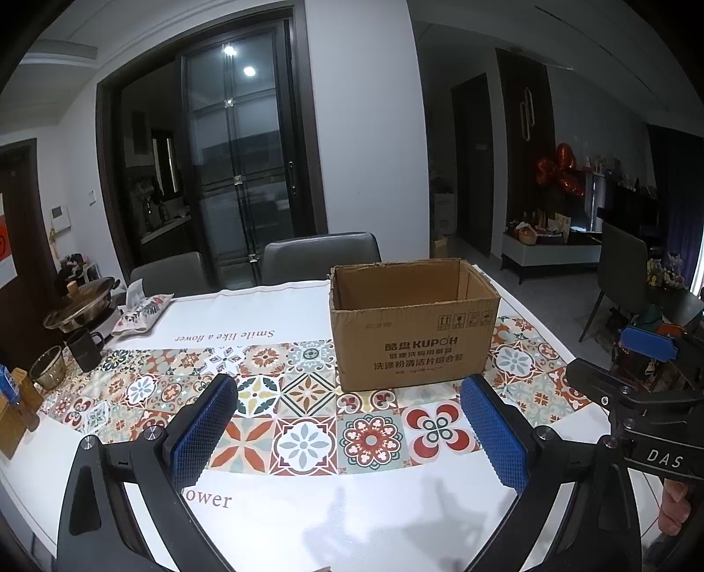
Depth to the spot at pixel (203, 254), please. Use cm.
Approximately 160.0 centimetres

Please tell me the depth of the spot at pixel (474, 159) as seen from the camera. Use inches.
Approximately 104.4 inches

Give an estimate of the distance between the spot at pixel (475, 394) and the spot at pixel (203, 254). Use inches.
Approximately 72.8 inches

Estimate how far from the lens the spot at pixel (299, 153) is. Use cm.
Approximately 135.3 centimetres

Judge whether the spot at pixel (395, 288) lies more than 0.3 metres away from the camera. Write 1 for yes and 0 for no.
1

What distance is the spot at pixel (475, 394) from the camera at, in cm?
Approximately 9.8 centimetres

